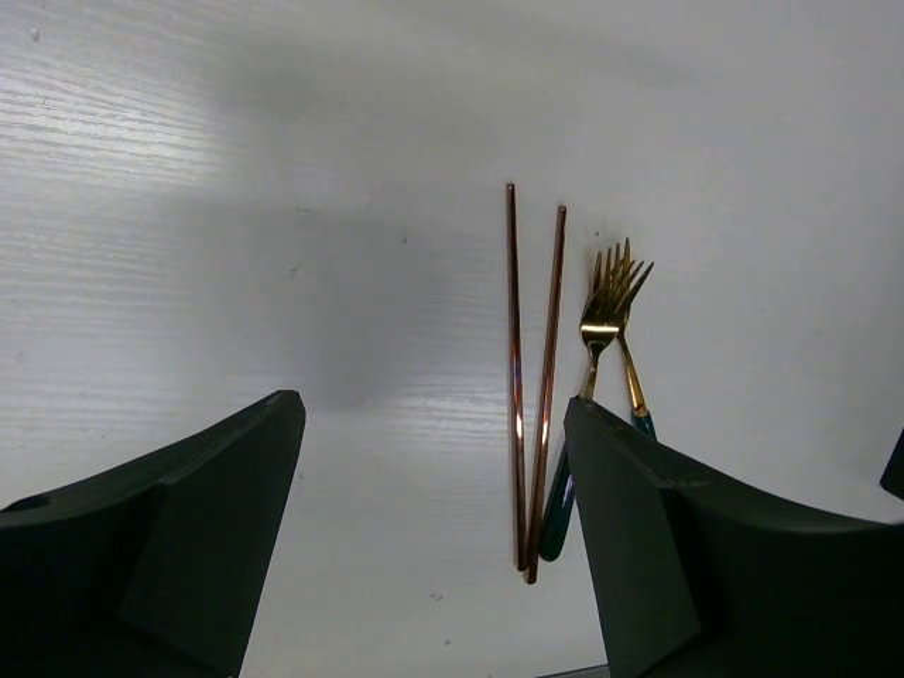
From the hand's current position, the fork at (613, 290) is to the right.
Counting only the direction the gripper points, the fork at (613, 290) is ahead of the jaw tips by 12.5 cm.
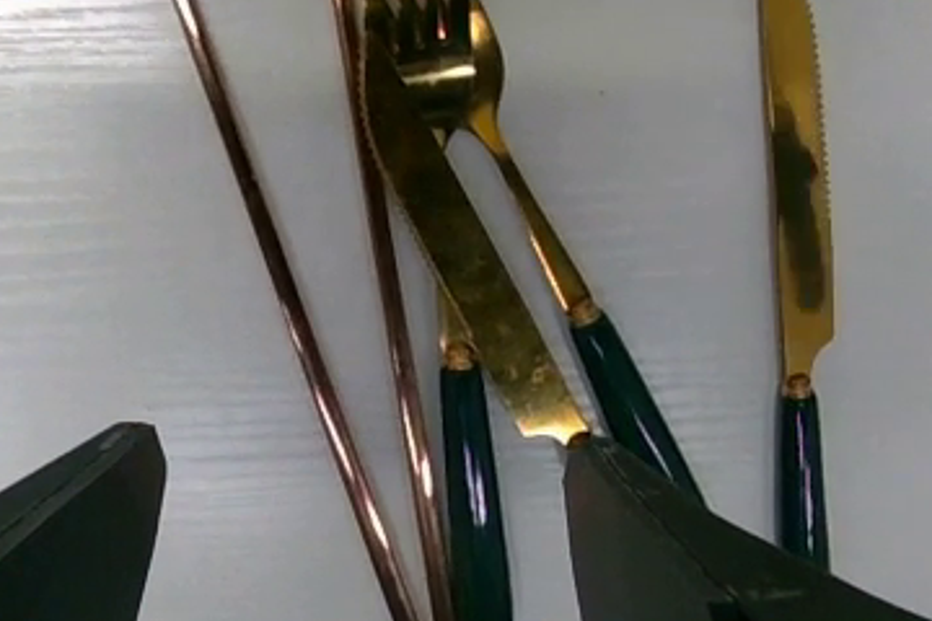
From the hand's current position, the gold utensil at (790, 68) is to the right.
Counting only the direction the gripper points, the fork at (443, 42) is ahead of the jaw tips by 10.9 cm.
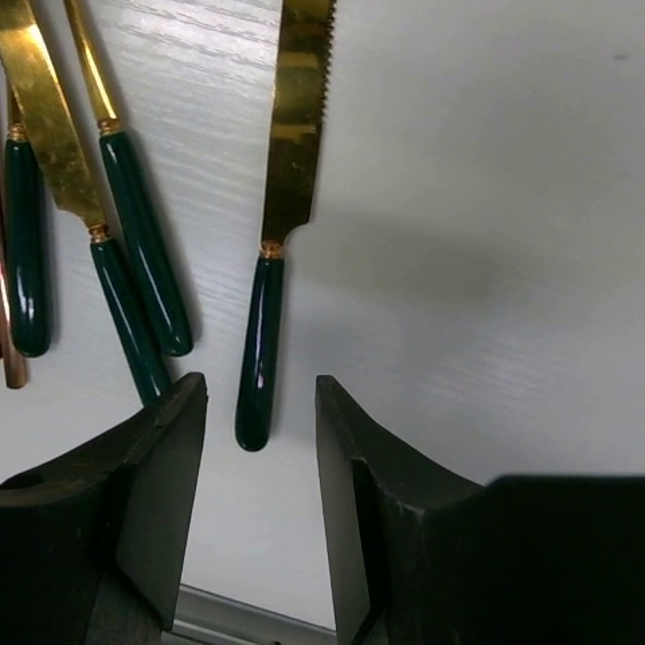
From the hand's current position, the knife at (23, 53) is to the left.
Counting only the direction the gripper points, the serrated blade at (301, 167) is ahead of the jaw tips by 6.3 cm.
